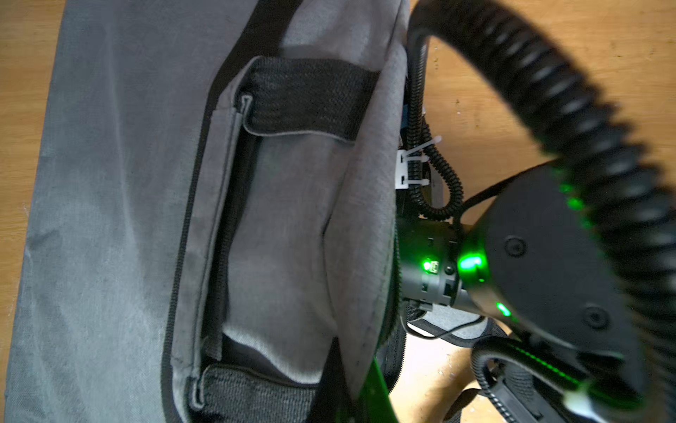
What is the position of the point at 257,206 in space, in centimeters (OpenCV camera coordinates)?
(-3.9, -0.2, 11.0)

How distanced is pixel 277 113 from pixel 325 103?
0.022 metres

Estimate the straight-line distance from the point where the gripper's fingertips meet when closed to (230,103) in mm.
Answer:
111

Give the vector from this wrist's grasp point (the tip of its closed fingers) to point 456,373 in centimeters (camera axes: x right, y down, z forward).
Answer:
(13.5, 12.6, 17.9)

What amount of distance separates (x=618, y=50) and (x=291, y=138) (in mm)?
411

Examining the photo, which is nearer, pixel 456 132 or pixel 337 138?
pixel 337 138

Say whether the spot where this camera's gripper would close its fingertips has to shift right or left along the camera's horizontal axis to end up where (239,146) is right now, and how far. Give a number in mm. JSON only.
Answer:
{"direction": "left", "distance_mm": 48}

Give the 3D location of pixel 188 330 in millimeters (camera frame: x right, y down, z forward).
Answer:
(-72, 53, 112)

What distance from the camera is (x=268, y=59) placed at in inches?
4.29

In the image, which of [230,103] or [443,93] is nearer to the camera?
[230,103]

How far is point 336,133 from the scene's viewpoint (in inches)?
4.02

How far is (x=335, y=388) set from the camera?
0.216ft

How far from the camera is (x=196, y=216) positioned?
114mm

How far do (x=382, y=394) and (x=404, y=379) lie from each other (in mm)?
258

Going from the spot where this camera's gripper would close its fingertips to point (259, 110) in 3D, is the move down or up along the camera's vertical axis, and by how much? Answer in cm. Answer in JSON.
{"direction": "up", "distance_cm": 9.4}

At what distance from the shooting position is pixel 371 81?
4.07 inches

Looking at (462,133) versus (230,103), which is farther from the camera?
(462,133)

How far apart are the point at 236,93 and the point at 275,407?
13.6 centimetres

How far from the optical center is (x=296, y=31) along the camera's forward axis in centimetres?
12.6

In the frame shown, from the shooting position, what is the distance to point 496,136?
27.0cm

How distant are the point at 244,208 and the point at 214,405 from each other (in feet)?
0.294

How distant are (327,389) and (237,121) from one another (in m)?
0.105

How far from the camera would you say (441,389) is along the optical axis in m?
0.274

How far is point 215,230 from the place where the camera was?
110 mm

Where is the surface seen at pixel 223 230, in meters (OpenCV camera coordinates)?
(-0.056, 0.008, 0.112)
